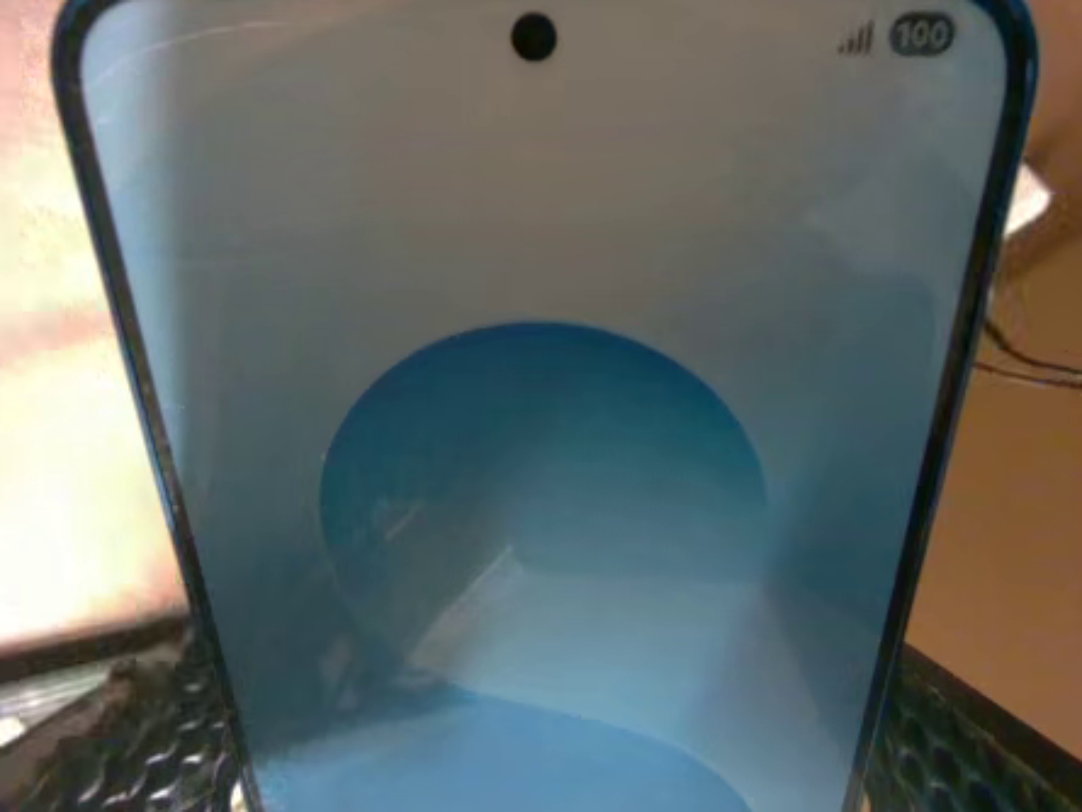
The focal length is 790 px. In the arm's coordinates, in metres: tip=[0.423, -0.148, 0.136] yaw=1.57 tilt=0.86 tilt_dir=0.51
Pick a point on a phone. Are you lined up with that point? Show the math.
Phone: pixel (545, 224)
Going straight down, the gripper lands at: (557, 679)
Error right in the image ≈ 0.016 m
Error up in the image ≈ 0.046 m
Image right, in the arm's axes = (cos(yaw), sin(yaw)) = (cos(1.57), sin(1.57)) = (0.001, 1.000)
Image up, in the arm's axes = (-sin(yaw), cos(yaw)) = (-1.000, 0.001)
Move = error right * image right + error up * image up = 0.016 * (0.001, 1.000) + 0.046 * (-1.000, 0.001) = (-0.046, 0.016) m
Target = tip + move = (0.423, -0.148) + (-0.046, 0.016) = (0.377, -0.132) m
Distance to move = sqrt((-0.046)^2 + 0.016^2) = 0.049 m
Lined up (within 0.02 m)? 0.049 >= 0.02, so no
